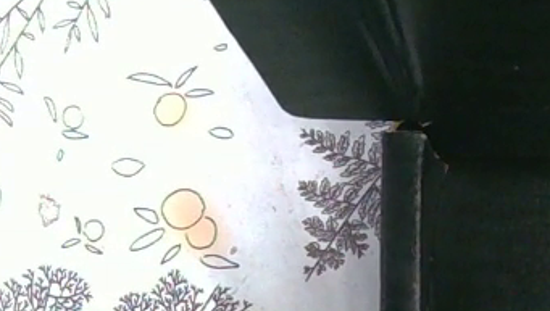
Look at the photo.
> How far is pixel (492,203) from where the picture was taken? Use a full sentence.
From where the picture was taken, pixel (492,203) is about 14 centimeters away.
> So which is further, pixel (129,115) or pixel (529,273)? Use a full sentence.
Between pixel (529,273) and pixel (129,115), the one that lies farther from the camera is pixel (129,115).
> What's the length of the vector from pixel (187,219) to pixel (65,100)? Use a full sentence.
The distance separating pixel (187,219) and pixel (65,100) is roughly 4 centimeters.
